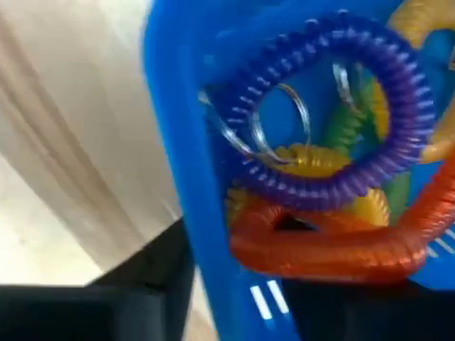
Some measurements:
What's the hand-relative offset to the blue basket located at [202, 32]?
Left 12 mm; up 61 mm; back 12 mm.
